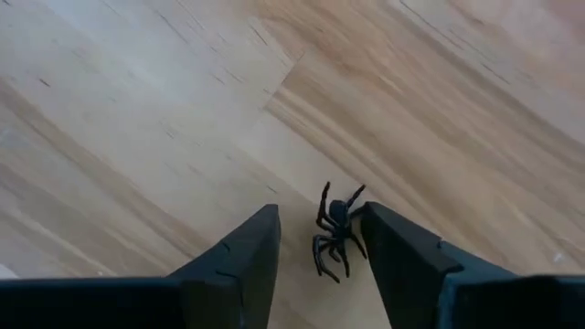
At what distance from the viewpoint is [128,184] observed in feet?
0.32

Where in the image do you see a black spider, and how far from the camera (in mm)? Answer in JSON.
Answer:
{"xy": [337, 228], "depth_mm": 100}

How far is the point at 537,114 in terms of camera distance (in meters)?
0.10

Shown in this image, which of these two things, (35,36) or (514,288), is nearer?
(514,288)

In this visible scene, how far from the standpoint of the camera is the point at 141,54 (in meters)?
0.10

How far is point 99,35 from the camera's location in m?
0.10

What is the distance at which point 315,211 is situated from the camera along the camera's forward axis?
0.10m

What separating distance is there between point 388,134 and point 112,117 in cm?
9.3

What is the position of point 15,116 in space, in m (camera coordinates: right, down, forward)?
(-0.094, -0.016, 0.097)

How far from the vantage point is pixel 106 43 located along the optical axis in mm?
98

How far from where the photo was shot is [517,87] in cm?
10.0

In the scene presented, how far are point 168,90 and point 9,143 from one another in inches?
2.19

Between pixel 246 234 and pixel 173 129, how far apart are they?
0.152 ft

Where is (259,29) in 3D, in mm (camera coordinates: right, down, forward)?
(-13, -45, 98)

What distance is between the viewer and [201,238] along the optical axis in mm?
99

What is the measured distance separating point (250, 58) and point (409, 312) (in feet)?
0.29
